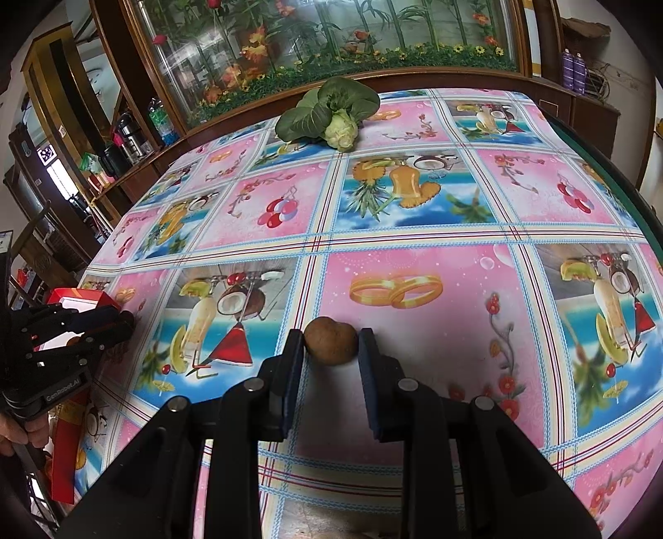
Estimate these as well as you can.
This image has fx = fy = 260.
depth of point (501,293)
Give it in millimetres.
121 millimetres
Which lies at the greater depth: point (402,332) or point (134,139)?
Point (134,139)
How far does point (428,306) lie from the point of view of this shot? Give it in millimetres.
131 millimetres
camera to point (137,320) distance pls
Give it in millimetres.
192 millimetres
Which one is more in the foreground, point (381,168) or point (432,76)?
Point (381,168)
